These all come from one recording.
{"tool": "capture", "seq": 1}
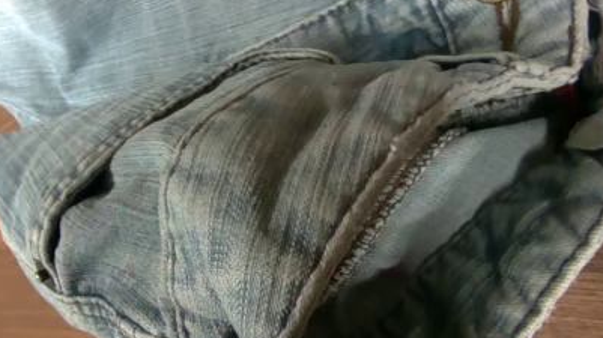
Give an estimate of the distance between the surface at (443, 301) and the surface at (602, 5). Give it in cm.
about 9.6 cm
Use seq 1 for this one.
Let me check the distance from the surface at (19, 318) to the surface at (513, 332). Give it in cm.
about 49.4 cm
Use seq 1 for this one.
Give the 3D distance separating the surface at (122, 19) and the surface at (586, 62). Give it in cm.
about 20.2 cm
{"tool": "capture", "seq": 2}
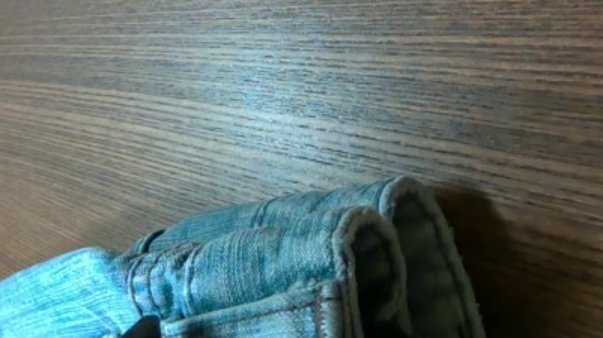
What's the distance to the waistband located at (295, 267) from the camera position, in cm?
about 8.4 cm
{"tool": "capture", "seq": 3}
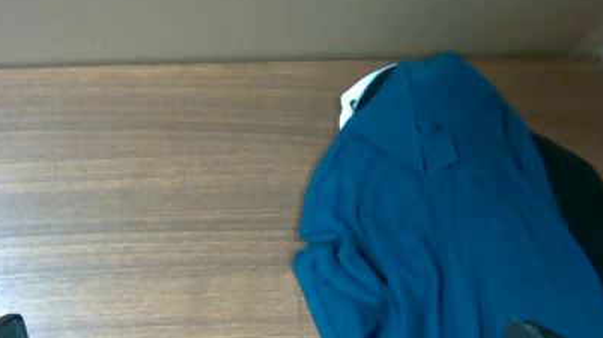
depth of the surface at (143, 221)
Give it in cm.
about 53.2 cm
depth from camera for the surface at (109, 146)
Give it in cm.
about 56.8 cm
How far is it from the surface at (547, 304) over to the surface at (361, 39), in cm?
about 37.5 cm
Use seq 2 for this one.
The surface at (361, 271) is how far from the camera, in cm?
about 8.8 cm
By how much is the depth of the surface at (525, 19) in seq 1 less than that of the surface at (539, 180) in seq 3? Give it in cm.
44.4 cm
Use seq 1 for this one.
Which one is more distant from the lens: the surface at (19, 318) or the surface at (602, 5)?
the surface at (19, 318)
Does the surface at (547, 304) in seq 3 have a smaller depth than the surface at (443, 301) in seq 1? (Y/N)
N
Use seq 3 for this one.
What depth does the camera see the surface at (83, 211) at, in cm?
about 52.9 cm
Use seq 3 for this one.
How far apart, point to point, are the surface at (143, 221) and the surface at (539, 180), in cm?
about 46.0 cm
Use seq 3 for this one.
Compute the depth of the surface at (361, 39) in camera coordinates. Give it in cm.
about 64.1 cm
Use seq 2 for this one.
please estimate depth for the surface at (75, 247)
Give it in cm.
about 21.5 cm
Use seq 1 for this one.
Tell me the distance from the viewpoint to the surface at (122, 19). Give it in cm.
about 24.0 cm
